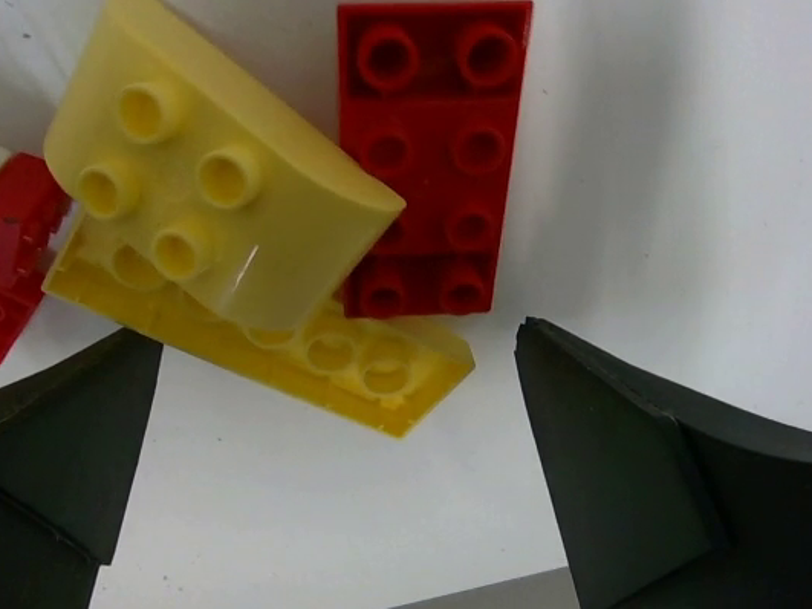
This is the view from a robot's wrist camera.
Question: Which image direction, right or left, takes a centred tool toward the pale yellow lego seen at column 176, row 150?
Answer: Left.

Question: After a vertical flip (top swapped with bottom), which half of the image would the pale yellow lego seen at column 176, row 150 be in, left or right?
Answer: Left.

